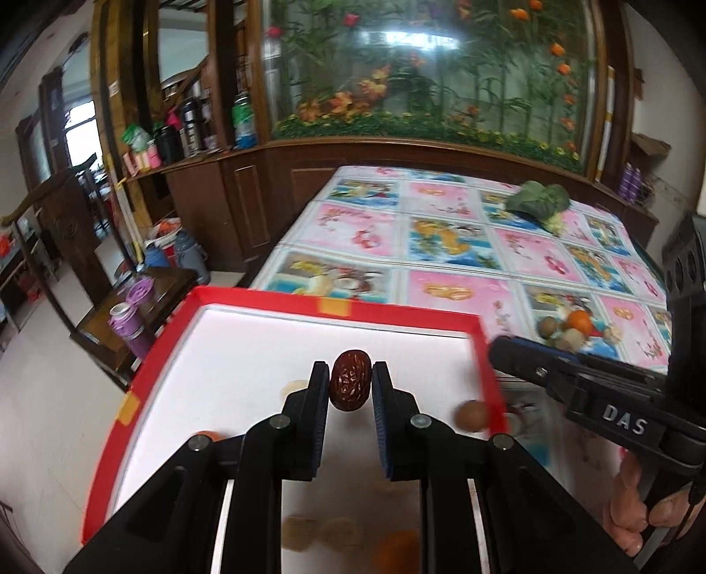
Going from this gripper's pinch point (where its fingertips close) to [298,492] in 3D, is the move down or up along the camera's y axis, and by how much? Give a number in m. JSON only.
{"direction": "down", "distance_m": 0.082}

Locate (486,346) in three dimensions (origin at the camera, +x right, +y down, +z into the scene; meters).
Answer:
(0.105, 0.037, 0.190)

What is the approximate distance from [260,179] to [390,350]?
4.479 feet

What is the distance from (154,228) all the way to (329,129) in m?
1.311

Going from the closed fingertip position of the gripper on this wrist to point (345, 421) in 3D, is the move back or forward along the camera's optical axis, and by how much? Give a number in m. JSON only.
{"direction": "forward", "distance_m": 0.041}

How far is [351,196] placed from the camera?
0.470m

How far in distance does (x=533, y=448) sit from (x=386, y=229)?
330 millimetres

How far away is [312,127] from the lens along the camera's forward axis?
1.153 meters

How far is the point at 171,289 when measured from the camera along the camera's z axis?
70.9cm

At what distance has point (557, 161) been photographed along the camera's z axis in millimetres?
984

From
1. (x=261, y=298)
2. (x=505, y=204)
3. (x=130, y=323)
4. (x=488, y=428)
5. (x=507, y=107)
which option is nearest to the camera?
(x=488, y=428)

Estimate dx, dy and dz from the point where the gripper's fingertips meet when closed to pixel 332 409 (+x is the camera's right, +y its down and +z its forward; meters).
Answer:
(-0.012, 0.042, 0.047)

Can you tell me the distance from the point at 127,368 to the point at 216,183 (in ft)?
3.393

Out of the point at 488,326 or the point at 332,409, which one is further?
the point at 488,326

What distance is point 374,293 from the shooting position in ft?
0.928

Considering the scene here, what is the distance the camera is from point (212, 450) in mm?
63

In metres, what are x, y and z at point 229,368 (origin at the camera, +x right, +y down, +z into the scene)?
(-0.097, 0.056, 0.199)

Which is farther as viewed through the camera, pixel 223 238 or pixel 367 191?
pixel 223 238

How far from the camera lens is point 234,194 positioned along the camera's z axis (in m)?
1.273

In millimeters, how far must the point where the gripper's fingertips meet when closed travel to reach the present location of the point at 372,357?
85

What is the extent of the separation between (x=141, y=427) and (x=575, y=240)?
67.7 cm

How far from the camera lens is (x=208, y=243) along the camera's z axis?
4.819ft

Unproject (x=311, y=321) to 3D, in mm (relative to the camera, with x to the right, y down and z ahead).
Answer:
(-34, 20, 237)

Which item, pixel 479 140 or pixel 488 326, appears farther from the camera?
pixel 479 140

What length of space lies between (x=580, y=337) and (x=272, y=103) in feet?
4.959

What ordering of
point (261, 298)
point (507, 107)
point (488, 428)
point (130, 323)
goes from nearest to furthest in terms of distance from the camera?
point (488, 428)
point (261, 298)
point (130, 323)
point (507, 107)

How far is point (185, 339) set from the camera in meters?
0.214
